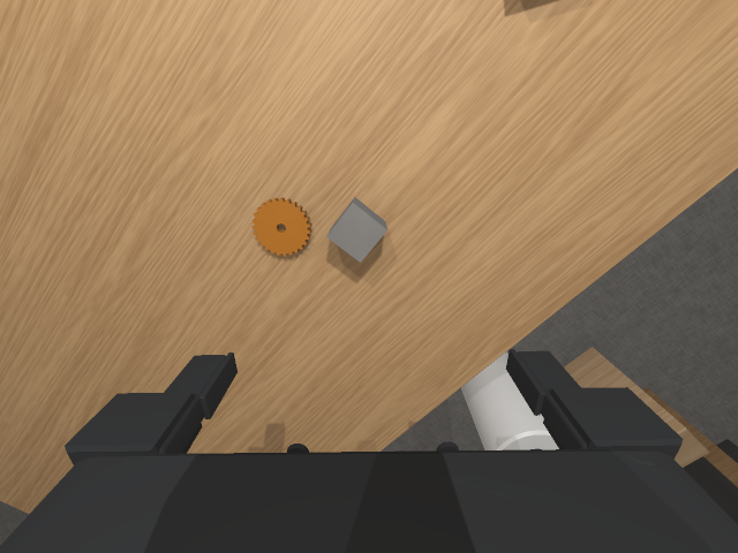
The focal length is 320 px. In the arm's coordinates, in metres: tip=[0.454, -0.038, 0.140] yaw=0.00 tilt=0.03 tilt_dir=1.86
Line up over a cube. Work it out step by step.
Cube: pixel (358, 229)
Spot straight below the gripper: (371, 242)
Gap right in the picture ≈ -0.010 m
Gap up in the picture ≈ 0.019 m
Picture right, in the arm's axes = (cos(yaw), sin(yaw)) = (cos(0.00), sin(0.00)) = (1.000, 0.000)
Picture up, in the arm's axes = (-sin(yaw), cos(yaw)) = (0.000, 1.000)
Move = gap right × picture right + gap up × picture up = -0.010 × (1.000, 0.000) + 0.019 × (0.000, 1.000) = (-0.010, 0.019) m
New position = tip + move = (0.454, -0.038) + (-0.010, 0.019) = (0.444, -0.019) m
Length of the move = √((-0.010)² + 0.019²) = 0.021 m
Lined up to begin with (within 0.02 m)? 0.021 ≥ 0.02, so no
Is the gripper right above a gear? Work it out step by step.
Gear: pixel (285, 217)
Spot straight below the gripper: (371, 242)
Gap right in the picture ≈ -0.073 m
Gap up in the picture ≈ 0.025 m
Picture right, in the arm's axes = (cos(yaw), sin(yaw)) = (cos(0.00), sin(0.00)) = (1.000, 0.000)
Picture up, in the arm's axes = (-sin(yaw), cos(yaw)) = (0.000, 1.000)
Move = gap right × picture right + gap up × picture up = -0.073 × (1.000, 0.000) + 0.025 × (0.000, 1.000) = (-0.073, 0.025) m
New position = tip + move = (0.454, -0.038) + (-0.073, 0.025) = (0.381, -0.013) m
Length of the move = √((-0.073)² + 0.025²) = 0.077 m
Lined up (within 0.02 m)? 0.077 ≥ 0.02, so no
